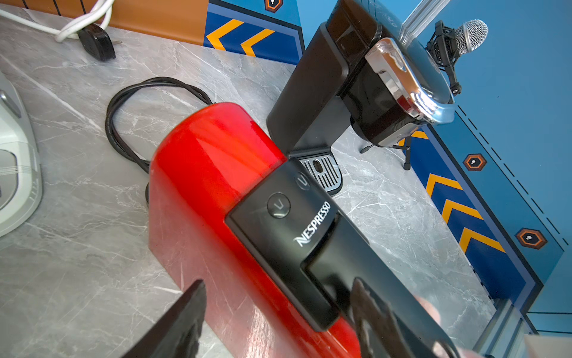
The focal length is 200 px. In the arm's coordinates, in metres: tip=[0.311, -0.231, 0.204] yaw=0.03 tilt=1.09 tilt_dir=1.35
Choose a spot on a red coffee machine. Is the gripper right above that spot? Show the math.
Red coffee machine: pixel (307, 284)
Where the gripper would land: (279, 289)
Offset right in the image ~ 0.009 m
Offset up in the image ~ 0.002 m
Image right, in the arm's axes = (cos(yaw), sin(yaw)) = (cos(0.03), sin(0.03)) = (1.000, 0.030)
Image up, in the arm's axes = (-sin(yaw), cos(yaw)) = (-0.030, 1.000)
Move = offset right * image right + offset up * image up = 0.009 * (1.000, 0.030) + 0.002 * (-0.030, 1.000) = (0.009, 0.002) m
Target = tip + move = (0.311, -0.231) + (0.009, 0.002) = (0.320, -0.229) m
Distance to move = sqrt(0.009**2 + 0.002**2) = 0.009 m
Lined up (within 0.02 m)? 0.009 < 0.02, so yes
